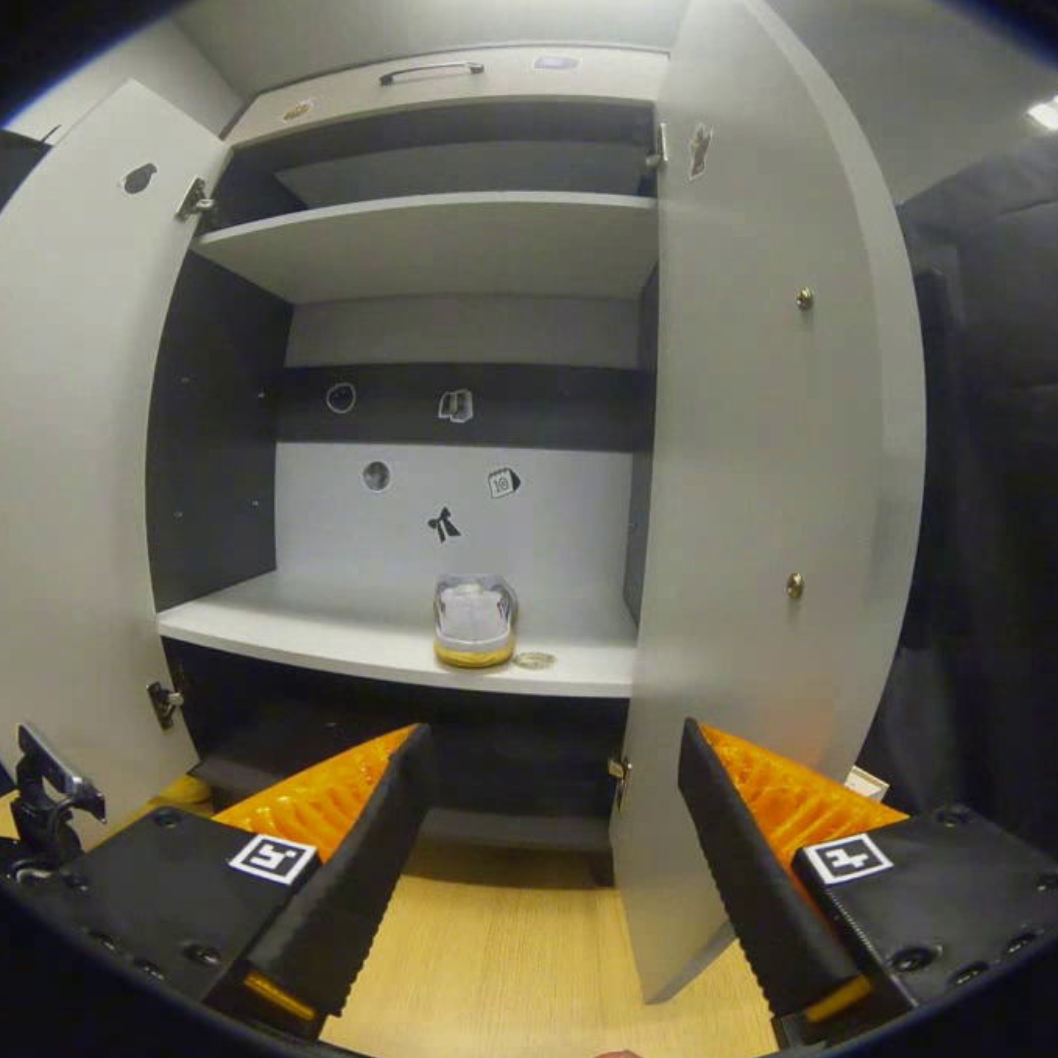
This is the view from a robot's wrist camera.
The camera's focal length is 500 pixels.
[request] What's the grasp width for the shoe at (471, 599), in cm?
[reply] 6.3 cm
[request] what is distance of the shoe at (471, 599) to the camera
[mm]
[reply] 391 mm
